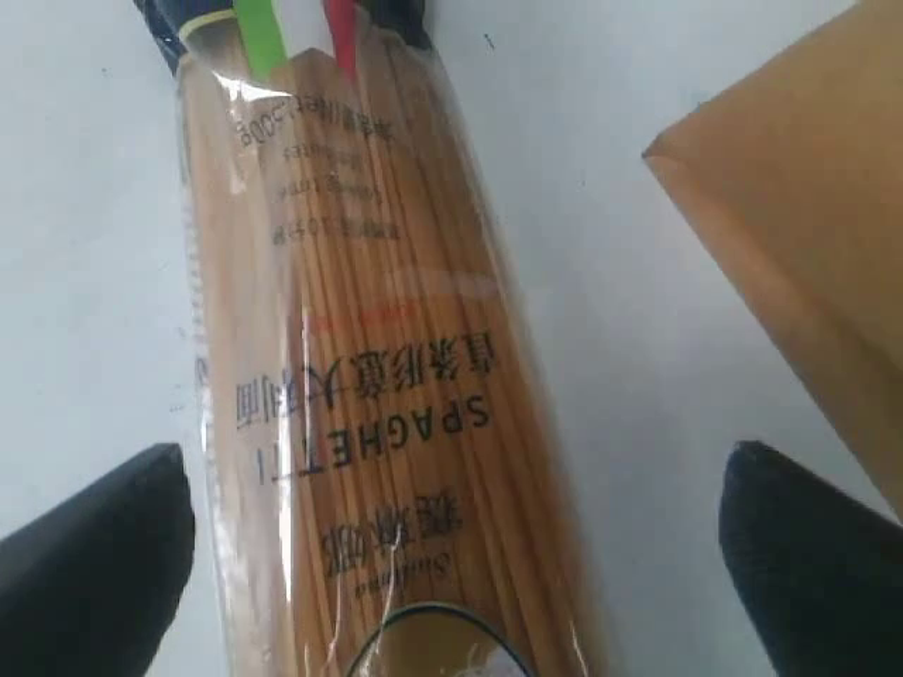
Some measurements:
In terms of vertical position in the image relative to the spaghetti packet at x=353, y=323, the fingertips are further down.
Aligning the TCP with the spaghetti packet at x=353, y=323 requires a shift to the left.
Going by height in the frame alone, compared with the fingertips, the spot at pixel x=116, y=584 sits lower.
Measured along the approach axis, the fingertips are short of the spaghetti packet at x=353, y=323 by 1.9 in.
